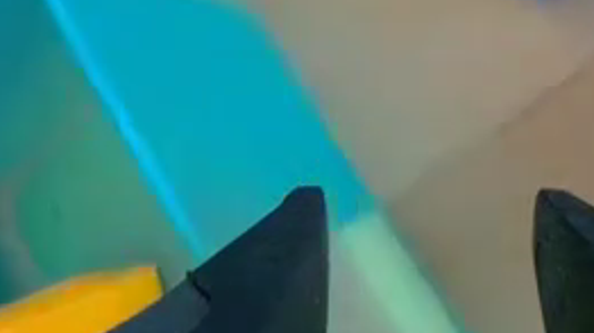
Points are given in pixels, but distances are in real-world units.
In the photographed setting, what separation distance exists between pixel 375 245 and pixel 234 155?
0.044 meters

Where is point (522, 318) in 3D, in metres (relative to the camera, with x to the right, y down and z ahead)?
(0.047, 0.031, 0.151)

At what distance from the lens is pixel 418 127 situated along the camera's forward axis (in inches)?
6.16

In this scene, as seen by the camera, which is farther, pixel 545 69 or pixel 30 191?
pixel 30 191

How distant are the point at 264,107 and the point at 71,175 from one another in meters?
0.071

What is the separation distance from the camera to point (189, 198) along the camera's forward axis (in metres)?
0.112

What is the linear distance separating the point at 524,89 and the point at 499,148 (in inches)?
0.52

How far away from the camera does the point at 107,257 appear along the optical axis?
0.197 m

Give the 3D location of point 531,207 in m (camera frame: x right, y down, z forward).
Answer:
(0.048, 0.008, 0.146)

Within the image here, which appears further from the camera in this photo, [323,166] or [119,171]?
[119,171]

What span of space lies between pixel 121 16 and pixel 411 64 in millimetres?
62

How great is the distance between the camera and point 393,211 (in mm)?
163

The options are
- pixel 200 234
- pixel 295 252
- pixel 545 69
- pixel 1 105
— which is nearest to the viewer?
pixel 295 252

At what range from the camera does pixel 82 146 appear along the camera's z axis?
190 mm

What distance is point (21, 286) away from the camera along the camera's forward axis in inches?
8.34

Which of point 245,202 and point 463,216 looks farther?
point 463,216

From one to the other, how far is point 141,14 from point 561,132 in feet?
0.270

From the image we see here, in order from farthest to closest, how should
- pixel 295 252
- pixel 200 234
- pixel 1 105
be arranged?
pixel 1 105
pixel 200 234
pixel 295 252

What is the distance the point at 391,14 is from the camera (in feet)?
0.510

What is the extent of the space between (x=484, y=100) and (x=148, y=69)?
0.068m

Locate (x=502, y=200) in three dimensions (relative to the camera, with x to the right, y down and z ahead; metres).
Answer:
(0.042, 0.007, 0.149)

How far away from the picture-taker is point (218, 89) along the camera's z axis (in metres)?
0.137

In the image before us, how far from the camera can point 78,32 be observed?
0.362 feet
